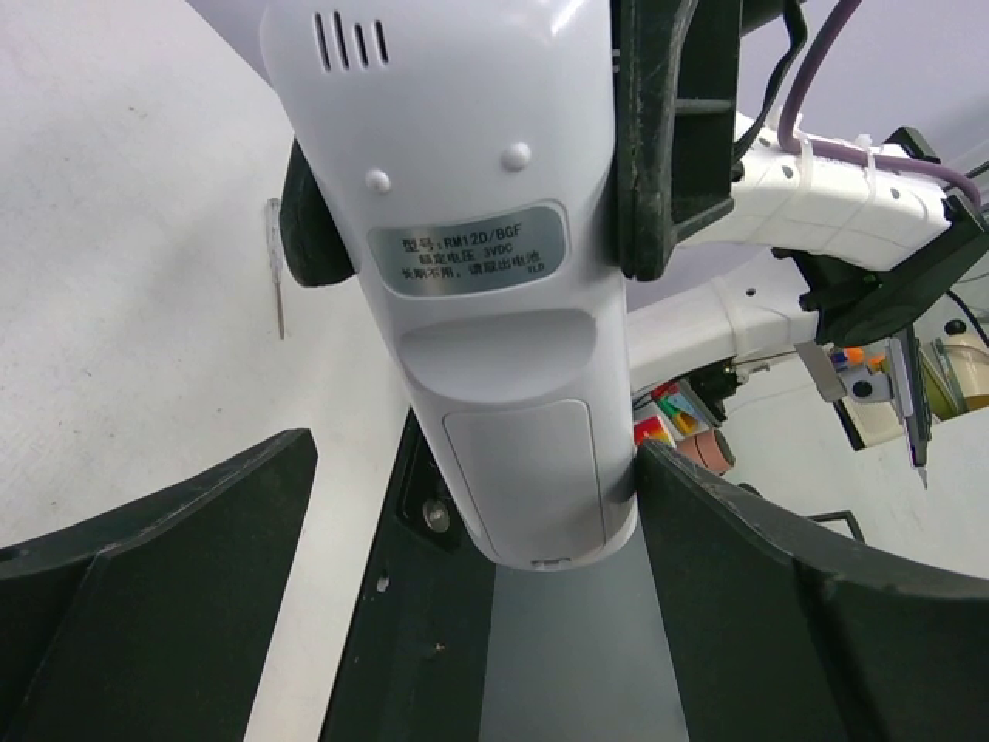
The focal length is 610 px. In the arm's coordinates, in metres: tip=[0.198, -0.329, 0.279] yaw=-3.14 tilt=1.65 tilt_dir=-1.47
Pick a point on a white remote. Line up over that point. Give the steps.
White remote: at (495, 294)
Where the gripper would land: (45, 689)
Offset right in the picture ~ -0.042 m (as if seen from straight overhead; perspective puts the point's pixel right of the landing spot)
Offset up in the picture ~ -0.022 m (as if seen from straight overhead; perspective puts the point's pixel above the landing spot)
Picture right, in the arm's axes = (cos(yaw), sin(yaw)) = (cos(-3.14), sin(-3.14)) = (-1.000, -0.002)
Picture up, in the arm's axes = (-sin(yaw), cos(yaw)) = (0.002, -1.000)
Move = offset right * picture right + offset up * picture up = -0.042 * (-1.000, -0.002) + (-0.022) * (0.002, -1.000) = (0.042, 0.022) m
New position = tip + move = (0.198, -0.329) + (0.042, 0.022) = (0.240, -0.307) m
Distance to move = sqrt(0.042**2 + 0.022**2) = 0.047 m
Lined up to begin with (within 0.02 m)? 0.047 >= 0.02, so no
